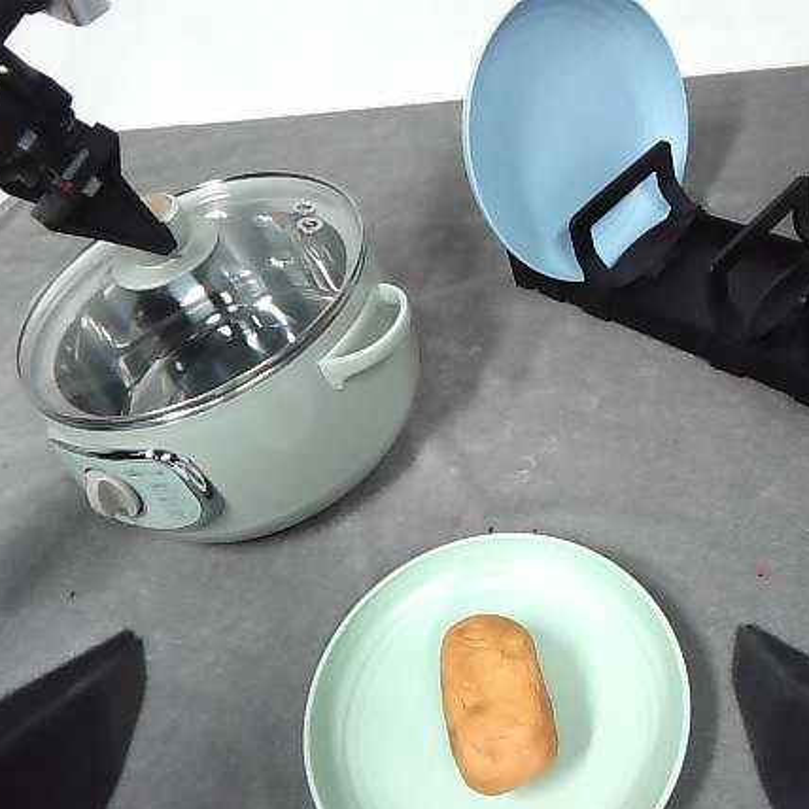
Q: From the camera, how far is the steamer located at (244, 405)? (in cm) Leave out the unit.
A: 47.7
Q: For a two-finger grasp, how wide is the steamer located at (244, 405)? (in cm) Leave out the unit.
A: 21.9
